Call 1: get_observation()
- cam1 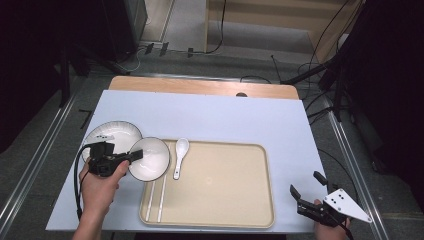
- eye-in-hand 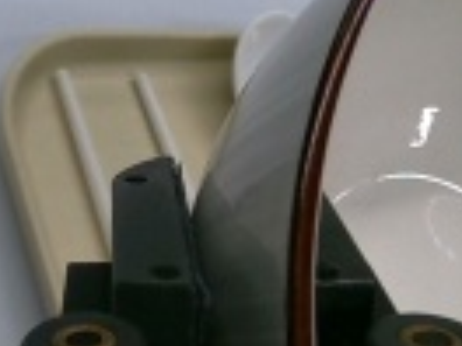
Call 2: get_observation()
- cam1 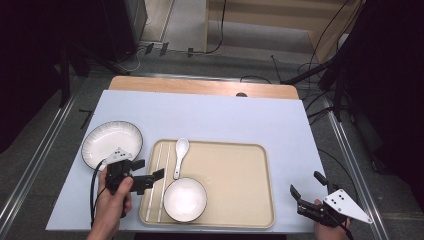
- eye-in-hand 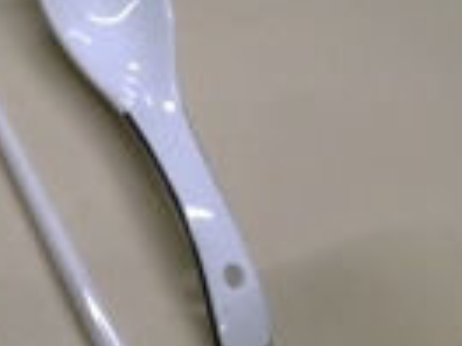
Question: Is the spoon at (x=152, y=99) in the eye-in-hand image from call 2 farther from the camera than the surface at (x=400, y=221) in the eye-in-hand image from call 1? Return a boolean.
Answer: true

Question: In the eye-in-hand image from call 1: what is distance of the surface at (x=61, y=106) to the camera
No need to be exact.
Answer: about 212 mm

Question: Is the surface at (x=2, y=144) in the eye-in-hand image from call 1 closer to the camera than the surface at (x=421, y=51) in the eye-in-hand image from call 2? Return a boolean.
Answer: true

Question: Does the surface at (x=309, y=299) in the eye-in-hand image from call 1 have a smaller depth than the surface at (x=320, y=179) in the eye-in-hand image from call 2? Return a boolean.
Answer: true

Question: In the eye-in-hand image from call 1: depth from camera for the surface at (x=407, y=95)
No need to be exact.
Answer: about 163 mm

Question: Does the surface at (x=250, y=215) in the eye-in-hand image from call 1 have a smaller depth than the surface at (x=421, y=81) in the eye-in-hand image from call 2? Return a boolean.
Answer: true

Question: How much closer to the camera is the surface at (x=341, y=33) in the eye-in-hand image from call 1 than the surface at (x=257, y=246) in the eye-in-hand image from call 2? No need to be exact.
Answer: 125 mm

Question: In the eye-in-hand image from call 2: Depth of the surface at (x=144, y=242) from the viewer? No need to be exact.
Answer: about 192 mm

